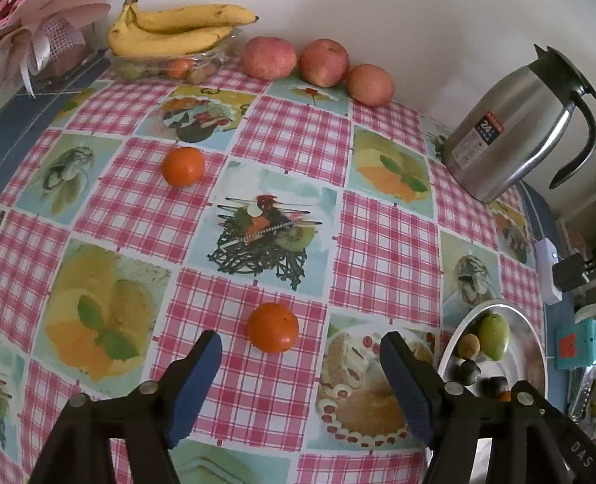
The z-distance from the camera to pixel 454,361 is 21.0 cm.
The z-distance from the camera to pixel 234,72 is 32.8 cm.
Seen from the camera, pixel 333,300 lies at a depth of 21.1 cm.
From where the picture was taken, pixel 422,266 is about 24.8 cm away.
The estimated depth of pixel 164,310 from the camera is 17.7 cm.
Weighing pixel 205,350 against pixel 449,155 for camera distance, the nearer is pixel 205,350.
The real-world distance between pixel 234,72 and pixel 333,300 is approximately 34.1 cm.
